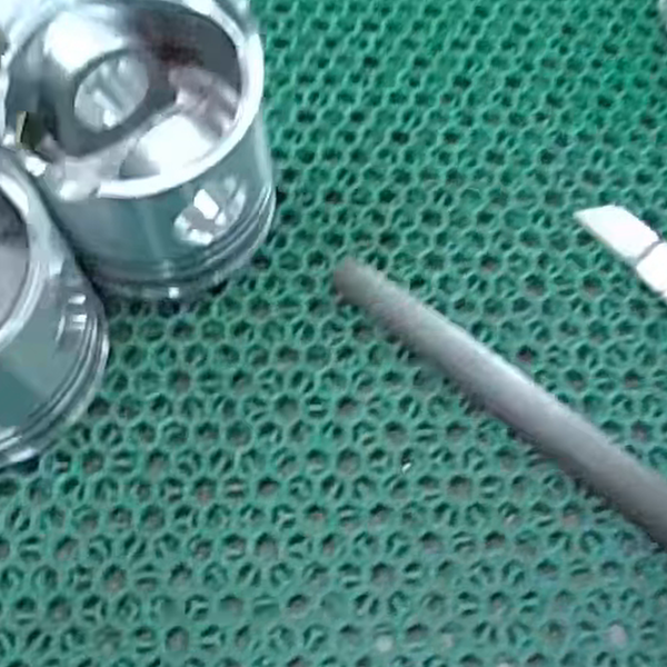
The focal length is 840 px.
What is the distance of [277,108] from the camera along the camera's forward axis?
0.378m

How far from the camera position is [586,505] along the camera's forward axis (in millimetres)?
310

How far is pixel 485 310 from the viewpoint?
339 mm

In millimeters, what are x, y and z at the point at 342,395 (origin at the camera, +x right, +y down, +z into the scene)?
(4, 24, 324)

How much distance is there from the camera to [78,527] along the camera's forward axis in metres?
0.306

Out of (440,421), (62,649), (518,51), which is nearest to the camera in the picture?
(62,649)

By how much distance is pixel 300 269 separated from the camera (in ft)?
1.134

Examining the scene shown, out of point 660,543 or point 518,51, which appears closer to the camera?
point 660,543

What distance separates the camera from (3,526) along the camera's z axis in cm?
30.6

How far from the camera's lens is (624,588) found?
0.977 feet

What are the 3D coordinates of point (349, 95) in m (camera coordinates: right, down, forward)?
(0.008, -0.106, 0.379)

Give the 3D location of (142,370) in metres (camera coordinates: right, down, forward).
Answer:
(-0.073, 0.014, 0.328)

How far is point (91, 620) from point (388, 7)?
29.5 centimetres

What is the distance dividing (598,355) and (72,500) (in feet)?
0.682

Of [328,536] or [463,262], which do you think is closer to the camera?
[328,536]

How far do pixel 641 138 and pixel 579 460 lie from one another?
6.04 inches

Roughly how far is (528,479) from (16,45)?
0.784 feet

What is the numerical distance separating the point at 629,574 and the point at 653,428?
0.187 feet

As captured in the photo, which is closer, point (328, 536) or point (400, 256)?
point (328, 536)

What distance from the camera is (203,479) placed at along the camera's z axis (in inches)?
12.31

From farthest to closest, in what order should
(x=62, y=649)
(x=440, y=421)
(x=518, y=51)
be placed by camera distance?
1. (x=518, y=51)
2. (x=440, y=421)
3. (x=62, y=649)

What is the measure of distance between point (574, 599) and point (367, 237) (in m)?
0.163

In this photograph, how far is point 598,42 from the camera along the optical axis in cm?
39.1
